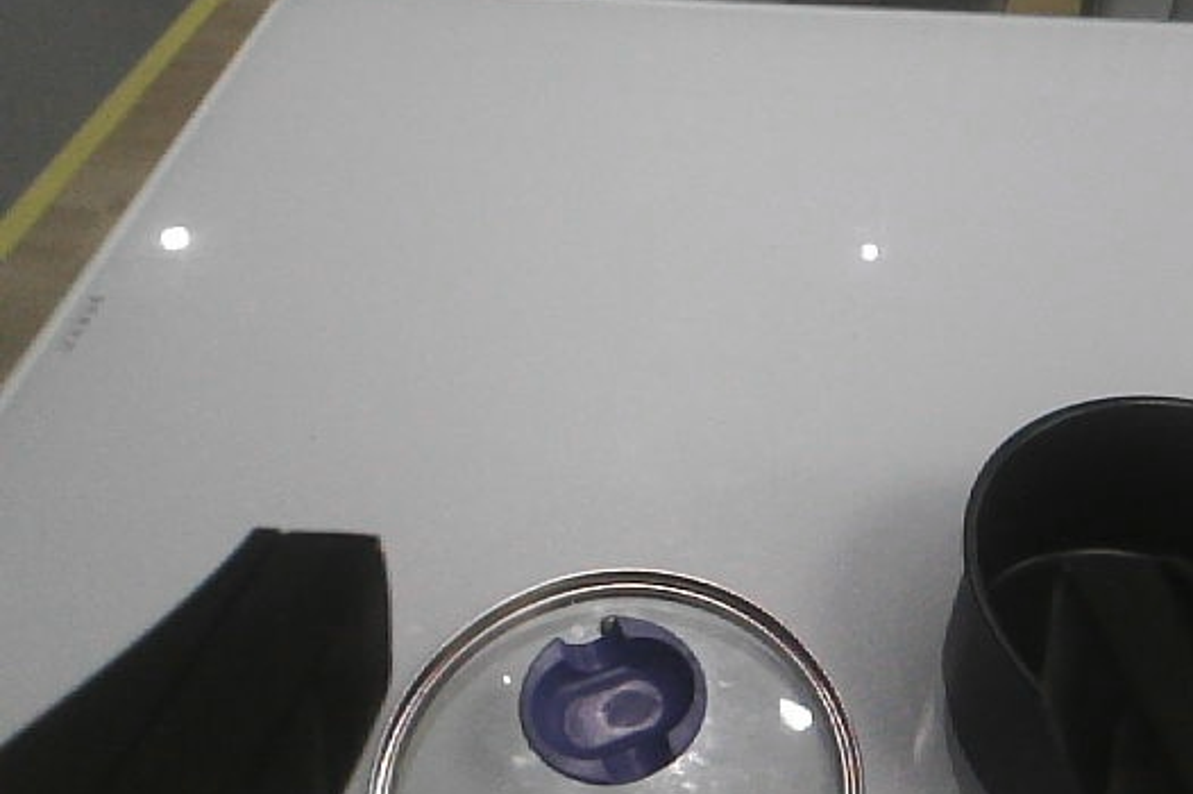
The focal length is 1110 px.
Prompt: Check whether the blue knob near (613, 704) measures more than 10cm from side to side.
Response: nope

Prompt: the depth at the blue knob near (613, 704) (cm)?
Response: I'd say 36.3cm.

